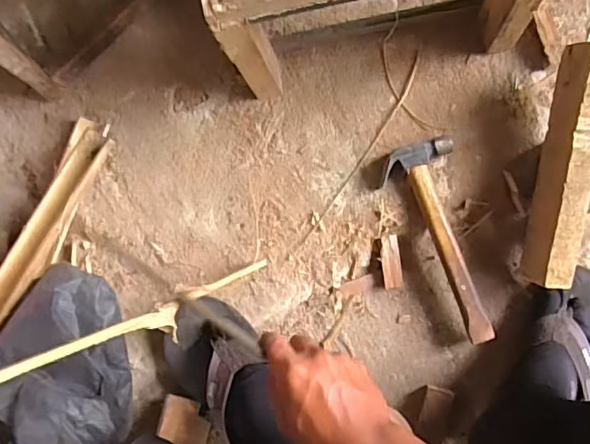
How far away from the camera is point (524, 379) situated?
21.71 inches

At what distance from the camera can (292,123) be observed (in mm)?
662

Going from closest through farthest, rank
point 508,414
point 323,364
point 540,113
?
point 323,364
point 508,414
point 540,113

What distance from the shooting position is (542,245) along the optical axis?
1.889 feet

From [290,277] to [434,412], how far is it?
23.5 centimetres

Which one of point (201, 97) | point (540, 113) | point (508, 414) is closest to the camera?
point (508, 414)

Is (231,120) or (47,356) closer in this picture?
(47,356)

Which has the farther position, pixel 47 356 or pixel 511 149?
pixel 511 149

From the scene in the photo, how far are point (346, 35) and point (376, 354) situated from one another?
39.7 cm

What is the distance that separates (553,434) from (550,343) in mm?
104

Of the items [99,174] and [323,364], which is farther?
[99,174]

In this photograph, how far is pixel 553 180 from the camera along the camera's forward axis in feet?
1.87

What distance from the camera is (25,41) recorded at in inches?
28.79

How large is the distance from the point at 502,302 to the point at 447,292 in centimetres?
6.8

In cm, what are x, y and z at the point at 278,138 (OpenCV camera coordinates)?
(-2.0, -10.5, 66.3)

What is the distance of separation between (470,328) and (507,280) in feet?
0.28

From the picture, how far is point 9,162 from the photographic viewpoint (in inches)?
27.99

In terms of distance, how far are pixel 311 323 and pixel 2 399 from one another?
13.47 inches

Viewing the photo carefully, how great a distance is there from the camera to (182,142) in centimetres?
67.9

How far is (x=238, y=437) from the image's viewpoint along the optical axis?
1.943 feet

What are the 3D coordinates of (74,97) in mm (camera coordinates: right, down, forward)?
(-288, -162, 705)

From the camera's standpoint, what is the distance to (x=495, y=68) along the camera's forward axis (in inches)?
24.91

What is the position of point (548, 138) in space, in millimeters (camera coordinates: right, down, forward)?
(288, -94, 583)
